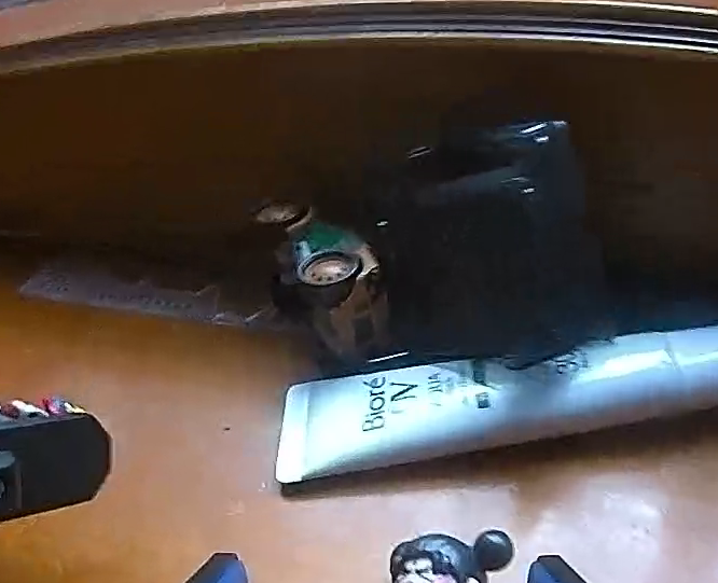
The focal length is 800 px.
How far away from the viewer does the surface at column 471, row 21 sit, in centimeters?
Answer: About 23.1 cm.
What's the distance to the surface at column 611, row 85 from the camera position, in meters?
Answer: About 0.214 m.
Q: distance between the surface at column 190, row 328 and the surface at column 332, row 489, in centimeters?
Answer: About 9.8 cm.
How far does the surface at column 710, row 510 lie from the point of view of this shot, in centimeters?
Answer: About 18.0 cm.
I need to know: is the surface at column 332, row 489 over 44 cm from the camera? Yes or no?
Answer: No.
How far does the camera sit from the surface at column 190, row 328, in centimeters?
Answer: About 28.1 cm.
